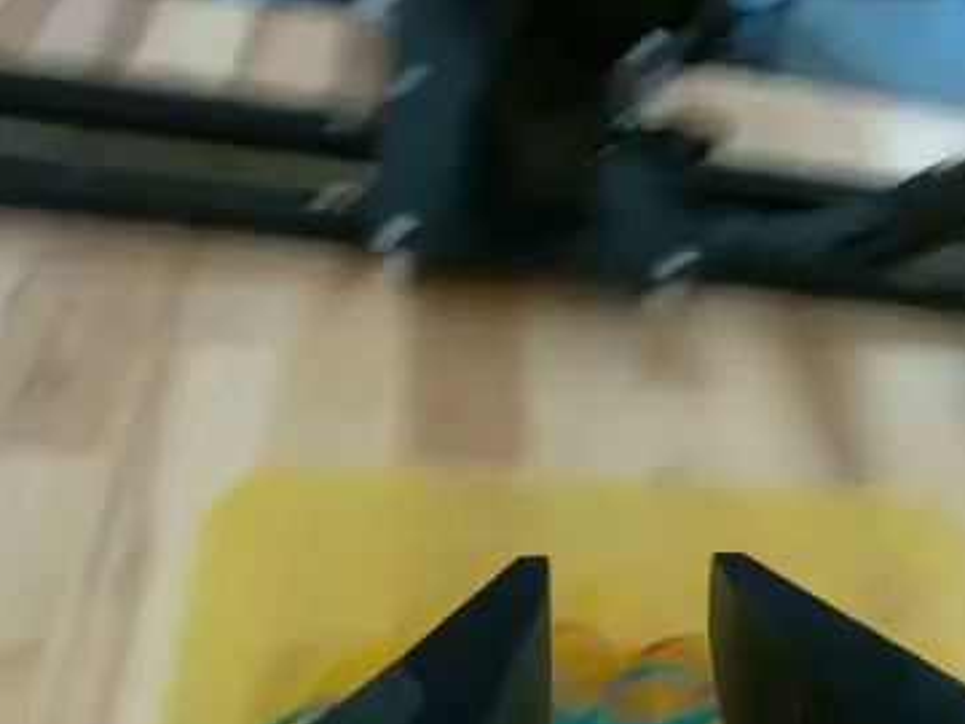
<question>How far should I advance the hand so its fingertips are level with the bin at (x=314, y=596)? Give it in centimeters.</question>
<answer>11.6cm</answer>
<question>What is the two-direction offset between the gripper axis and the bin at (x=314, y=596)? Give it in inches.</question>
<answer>3.1in to the left and 2.7in down</answer>
